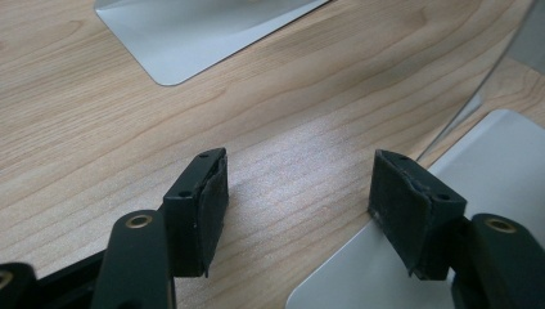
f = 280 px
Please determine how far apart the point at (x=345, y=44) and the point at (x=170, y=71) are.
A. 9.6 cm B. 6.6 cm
A
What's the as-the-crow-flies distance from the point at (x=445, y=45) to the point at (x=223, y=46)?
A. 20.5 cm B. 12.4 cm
B
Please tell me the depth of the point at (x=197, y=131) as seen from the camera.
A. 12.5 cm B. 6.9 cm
A
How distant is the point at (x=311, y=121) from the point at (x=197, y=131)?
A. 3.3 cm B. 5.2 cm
B
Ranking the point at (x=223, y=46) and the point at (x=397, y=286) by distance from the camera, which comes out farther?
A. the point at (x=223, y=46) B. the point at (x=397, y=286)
A
